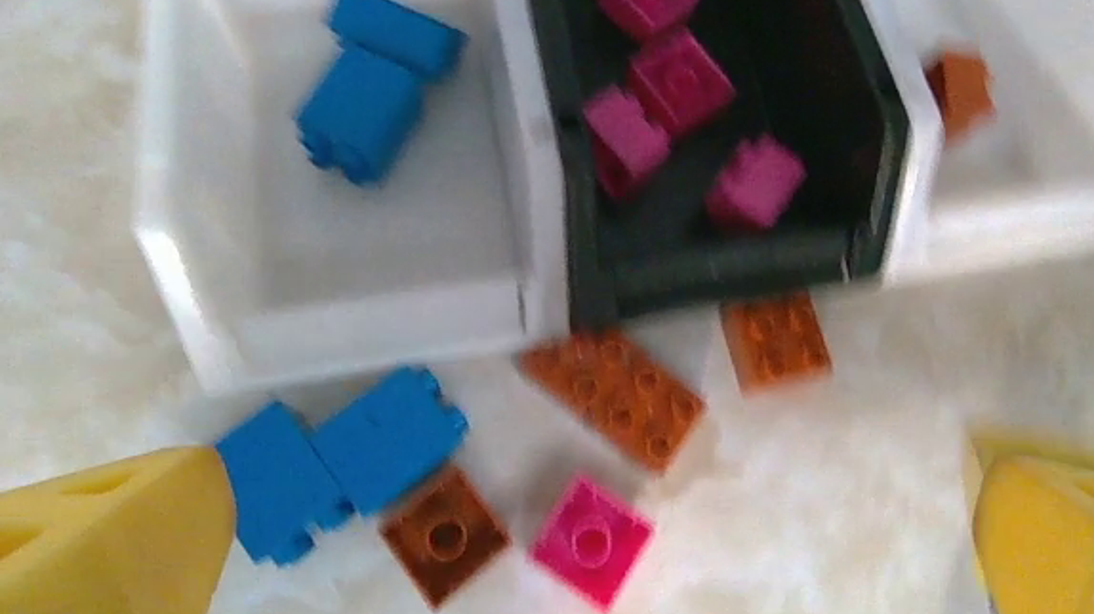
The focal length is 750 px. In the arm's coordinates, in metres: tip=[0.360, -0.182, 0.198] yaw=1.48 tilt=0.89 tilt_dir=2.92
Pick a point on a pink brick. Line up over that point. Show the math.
Pink brick: at (595, 536)
Where the gripper would land: (515, 529)
Error right in the picture ≈ 0.025 m
Error up in the picture ≈ -0.003 m
Picture right, in the arm's axes = (cos(yaw), sin(yaw)) = (cos(1.48), sin(1.48)) = (0.091, 0.996)
Picture up, in the arm's axes = (-sin(yaw), cos(yaw)) = (-0.996, 0.091)
Move = error right × picture right + error up × picture up = 0.025 × (0.091, 0.996) + (-0.003) × (-0.996, 0.091) = (0.005, 0.025) m
New position = tip + move = (0.360, -0.182) + (0.005, 0.025) = (0.365, -0.157) m
Length of the move = √(0.005² + 0.025²) = 0.025 m
Already lined up (within 0.02 m)? 0.025 ≥ 0.02, so no
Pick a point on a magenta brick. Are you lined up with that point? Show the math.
Magenta brick: at (759, 178)
Where the gripper would land: (515, 529)
Error right in the picture ≈ 0.085 m
Error up in the picture ≈ 0.126 m
Picture right, in the arm's axes = (cos(yaw), sin(yaw)) = (cos(1.48), sin(1.48)) = (0.091, 0.996)
Picture up, in the arm's axes = (-sin(yaw), cos(yaw)) = (-0.996, 0.091)
Move = error right × picture right + error up × picture up = 0.085 × (0.091, 0.996) + 0.126 × (-0.996, 0.091) = (-0.118, 0.096) m
New position = tip + move = (0.360, -0.182) + (-0.118, 0.096) = (0.242, -0.086) m
Length of the move = √((-0.118)² + 0.096²) = 0.152 m
Lined up (within 0.02 m)? 0.152 ≥ 0.02, so no
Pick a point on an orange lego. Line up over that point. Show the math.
Orange lego: at (599, 374)
Where the gripper would land: (515, 529)
Error right in the picture ≈ 0.025 m
Error up in the picture ≈ 0.052 m
Picture right, in the arm's axes = (cos(yaw), sin(yaw)) = (cos(1.48), sin(1.48)) = (0.091, 0.996)
Picture up, in the arm's axes = (-sin(yaw), cos(yaw)) = (-0.996, 0.091)
Move = error right × picture right + error up × picture up = 0.025 × (0.091, 0.996) + 0.052 × (-0.996, 0.091) = (-0.050, 0.030) m
New position = tip + move = (0.360, -0.182) + (-0.050, 0.030) = (0.310, -0.152) m
Length of the move = √((-0.050)² + 0.030²) = 0.058 m
Already lined up (within 0.02 m)? 0.058 ≥ 0.02, so no
